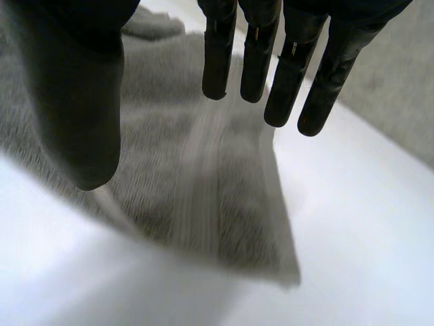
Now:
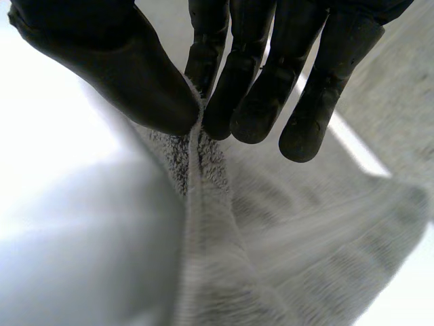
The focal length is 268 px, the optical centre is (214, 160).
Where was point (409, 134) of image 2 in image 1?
[357, 70]
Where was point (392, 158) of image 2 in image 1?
[349, 94]
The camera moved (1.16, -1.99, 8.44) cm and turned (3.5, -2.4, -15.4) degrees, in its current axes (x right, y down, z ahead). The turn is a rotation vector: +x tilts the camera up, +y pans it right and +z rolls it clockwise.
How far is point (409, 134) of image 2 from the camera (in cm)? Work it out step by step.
In image 1: (357, 70)
Lens distortion: small
Corrected for the turn = (357, 70) rotated by (-3.5, 2.4, 15.4) degrees = (386, 128)
Shift in x = 386 - 409 = -23 px
Pixels from centre = 386 - 214 = 172 px
Depth = (focal length · move right - pixels from centre · move ahead) / shift = (268 · 1.16 - 172 · 8.44) / (-23) = (310.88 - 1451.68) / (-23) = -1140.8 / (-23) = 49.6 cm
